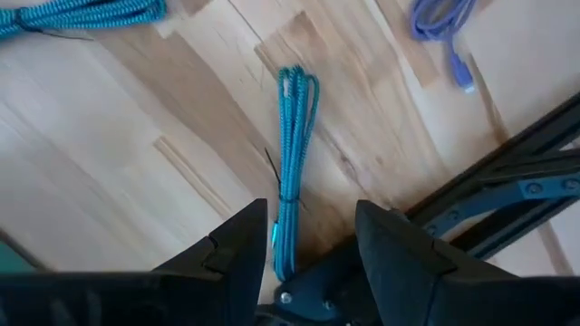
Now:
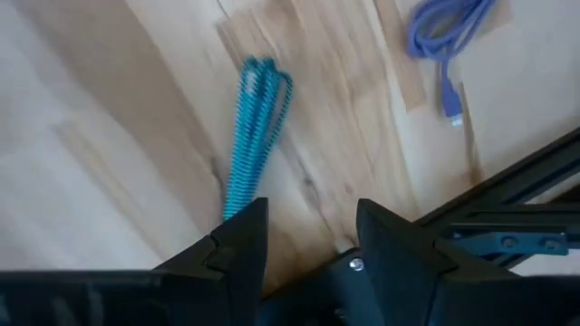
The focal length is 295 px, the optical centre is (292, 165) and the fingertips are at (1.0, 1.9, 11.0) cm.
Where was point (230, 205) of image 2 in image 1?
[283, 187]
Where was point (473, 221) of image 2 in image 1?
[500, 174]
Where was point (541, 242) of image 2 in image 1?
[562, 184]
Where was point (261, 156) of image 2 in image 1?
[302, 143]
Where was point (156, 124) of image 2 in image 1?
[221, 130]
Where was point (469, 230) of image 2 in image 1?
[497, 182]
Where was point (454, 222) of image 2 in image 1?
[483, 178]
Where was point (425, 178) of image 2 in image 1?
[449, 143]
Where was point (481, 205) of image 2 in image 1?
[509, 159]
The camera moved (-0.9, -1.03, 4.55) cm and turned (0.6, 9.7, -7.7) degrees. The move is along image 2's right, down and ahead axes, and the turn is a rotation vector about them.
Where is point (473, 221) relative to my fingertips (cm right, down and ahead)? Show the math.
In image 1: (500, 174)
Lens distortion: small
Corrected for the turn = (500, 174) rotated by (-0.6, -9.7, 7.7) degrees = (430, 198)
Disparity in x = 430 - 473 = -43 px
Pixels from centre = 430 - 292 = 138 px
Depth = (focal length × move right - pixels from centre × move ahead) / disparity = (295 × (-0.9) - 138 × 4.55) / (-43) = (-265.5 - 627.9) / (-43) = -893.4 / (-43) = 20.8 cm
Right of the camera ≈ 13.0 cm
Down from the camera ≈ 4.0 cm
Offset = (right, down, depth) - fingertips = (13.0, 4.0, 20.8) - (1.0, 1.9, 11.0) = (12.0, 2.1, 9.8) cm
Between the fingers? no
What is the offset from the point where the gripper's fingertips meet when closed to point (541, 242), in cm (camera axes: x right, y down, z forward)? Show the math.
In image 1: (562, 184)
Lens distortion: small
Corrected for the turn = (562, 184) rotated by (-0.6, -9.7, 7.7) degrees = (478, 213)
Disparity in x = 478 - 541 = -63 px
Pixels from centre = 478 - 292 = 186 px
Depth = (focal length × move right - pixels from centre × move ahead) / disparity = (295 × (-0.9) - 186 × 4.55) / (-63) = (-265.5 - 846.3) / (-63) = -1111.8 / (-63) = 17.6 cm
Right of the camera ≈ 15.1 cm
Down from the camera ≈ 4.7 cm
Offset = (right, down, depth) - fingertips = (15.1, 4.7, 17.6) - (1.0, 1.9, 11.0) = (14.1, 2.8, 6.6) cm
Between the fingers? no
